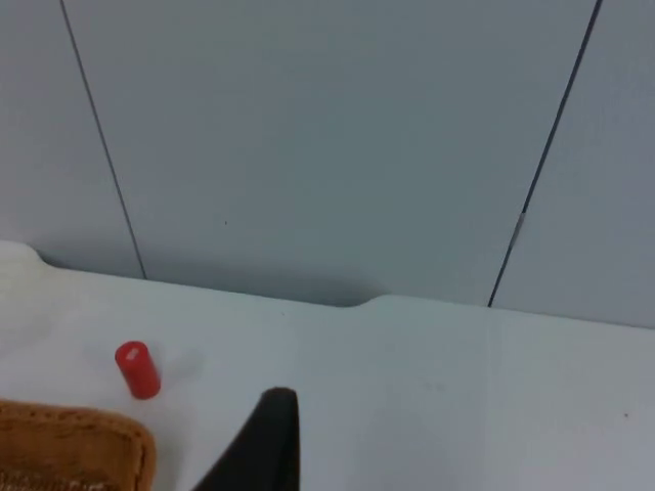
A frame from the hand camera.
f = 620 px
From the spot at (127, 230) to the grey partition wall @ (329, 142) it is 27cm.
In camera coordinates, the grey partition wall @ (329, 142) has a depth of 56cm.
The estimated depth of the spot at (419, 265) from the camera is 67cm.
